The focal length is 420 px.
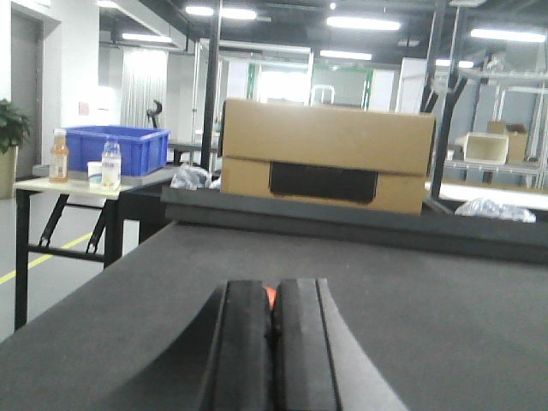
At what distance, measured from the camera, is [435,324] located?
1.896 feet

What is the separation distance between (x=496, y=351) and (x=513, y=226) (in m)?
0.457

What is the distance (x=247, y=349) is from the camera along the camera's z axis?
83mm

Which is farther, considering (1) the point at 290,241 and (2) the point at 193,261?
(1) the point at 290,241

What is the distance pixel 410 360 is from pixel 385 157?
52.8 centimetres

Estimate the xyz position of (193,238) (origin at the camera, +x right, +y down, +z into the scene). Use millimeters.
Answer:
(-151, 105, 873)

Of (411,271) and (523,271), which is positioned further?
(523,271)

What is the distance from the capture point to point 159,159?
1845 millimetres

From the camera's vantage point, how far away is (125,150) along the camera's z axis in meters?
1.567

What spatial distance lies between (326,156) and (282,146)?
0.098 meters

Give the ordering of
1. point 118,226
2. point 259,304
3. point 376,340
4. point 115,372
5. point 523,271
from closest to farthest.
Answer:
point 259,304
point 115,372
point 376,340
point 523,271
point 118,226

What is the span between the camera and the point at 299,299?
10.0cm

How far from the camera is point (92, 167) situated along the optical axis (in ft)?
4.871

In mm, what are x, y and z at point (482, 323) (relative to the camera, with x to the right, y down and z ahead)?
(301, 189, 598)

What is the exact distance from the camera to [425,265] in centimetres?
82.2

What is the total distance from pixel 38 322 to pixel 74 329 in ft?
0.161

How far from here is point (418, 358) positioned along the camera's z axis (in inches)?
19.26

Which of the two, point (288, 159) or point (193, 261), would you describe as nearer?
point (193, 261)

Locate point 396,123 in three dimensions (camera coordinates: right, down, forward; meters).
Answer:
(0.281, -0.138, 0.918)

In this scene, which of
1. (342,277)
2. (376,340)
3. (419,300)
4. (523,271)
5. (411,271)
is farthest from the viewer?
(523,271)

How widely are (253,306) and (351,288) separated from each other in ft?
2.004

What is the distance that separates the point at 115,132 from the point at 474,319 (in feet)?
5.551

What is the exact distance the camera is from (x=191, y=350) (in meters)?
0.084
